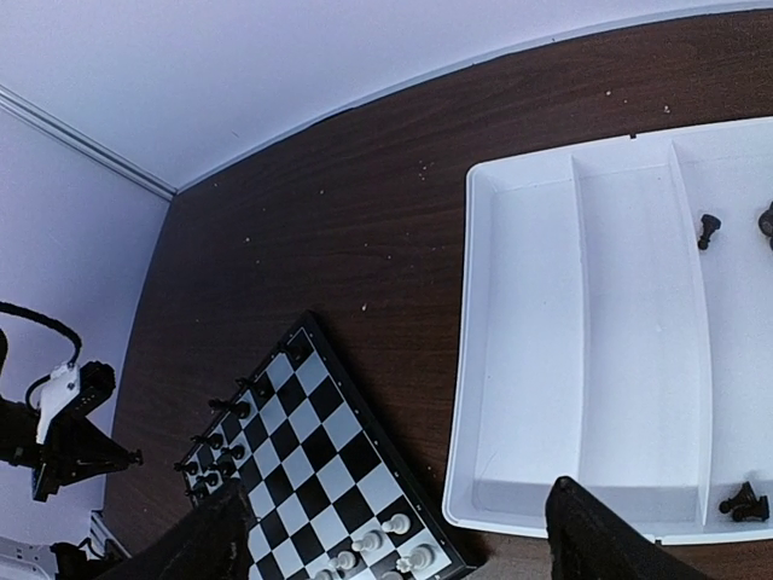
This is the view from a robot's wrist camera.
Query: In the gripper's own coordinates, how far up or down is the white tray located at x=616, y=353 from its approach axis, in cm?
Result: 5.3 down
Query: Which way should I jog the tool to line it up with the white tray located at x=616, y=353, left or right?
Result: right
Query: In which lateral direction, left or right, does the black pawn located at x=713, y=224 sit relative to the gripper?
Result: right
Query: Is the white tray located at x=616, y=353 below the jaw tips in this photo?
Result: no
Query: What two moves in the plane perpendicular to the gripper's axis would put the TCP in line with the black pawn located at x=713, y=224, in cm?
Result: 21.9 right, then 3.8 up
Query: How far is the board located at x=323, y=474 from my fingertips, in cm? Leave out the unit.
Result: 26.2
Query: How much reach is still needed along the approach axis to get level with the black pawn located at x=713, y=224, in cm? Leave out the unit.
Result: 15.8
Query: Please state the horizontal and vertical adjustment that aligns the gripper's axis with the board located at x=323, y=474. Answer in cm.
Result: 6.2 left, then 19.0 down
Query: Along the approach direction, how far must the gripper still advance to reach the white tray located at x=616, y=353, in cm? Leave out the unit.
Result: 14.5
